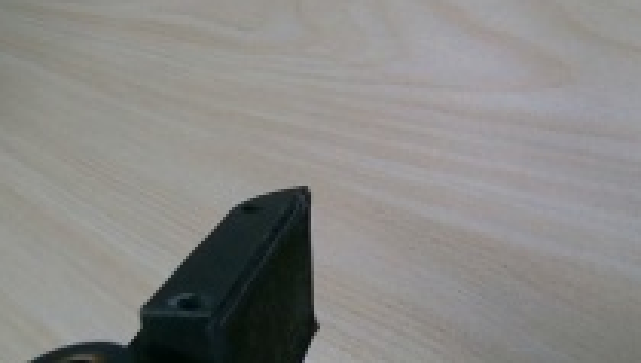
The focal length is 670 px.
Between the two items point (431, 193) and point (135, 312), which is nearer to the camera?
point (431, 193)

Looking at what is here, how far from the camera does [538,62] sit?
0.182 meters

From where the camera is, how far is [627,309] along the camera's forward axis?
0.454 ft

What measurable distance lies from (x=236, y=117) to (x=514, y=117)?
0.337 feet

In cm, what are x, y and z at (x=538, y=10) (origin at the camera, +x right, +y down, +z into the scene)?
(6.5, -5.2, 19.1)

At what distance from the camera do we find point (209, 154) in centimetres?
23.9

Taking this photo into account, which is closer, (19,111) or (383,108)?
(383,108)

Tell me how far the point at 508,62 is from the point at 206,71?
0.122 metres

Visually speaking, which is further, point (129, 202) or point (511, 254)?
point (129, 202)

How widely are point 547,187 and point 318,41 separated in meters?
0.107

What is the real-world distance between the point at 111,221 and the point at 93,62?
0.091 m

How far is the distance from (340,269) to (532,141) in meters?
0.063

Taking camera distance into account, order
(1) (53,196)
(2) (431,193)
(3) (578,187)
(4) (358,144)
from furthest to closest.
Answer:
(1) (53,196) → (4) (358,144) → (2) (431,193) → (3) (578,187)

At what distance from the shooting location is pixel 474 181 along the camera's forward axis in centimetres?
17.6

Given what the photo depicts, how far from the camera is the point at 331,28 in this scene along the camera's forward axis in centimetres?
23.7

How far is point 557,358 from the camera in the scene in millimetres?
142

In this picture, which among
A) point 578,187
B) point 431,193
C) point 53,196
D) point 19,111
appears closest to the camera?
point 578,187

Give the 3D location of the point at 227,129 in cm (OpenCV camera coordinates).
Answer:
(-3.1, -1.8, 24.0)

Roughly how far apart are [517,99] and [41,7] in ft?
0.877

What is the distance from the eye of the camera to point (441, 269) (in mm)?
169

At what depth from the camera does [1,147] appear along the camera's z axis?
0.312 meters

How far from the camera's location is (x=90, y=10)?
0.331 metres

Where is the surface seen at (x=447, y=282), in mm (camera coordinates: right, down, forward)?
(32, 26, 166)
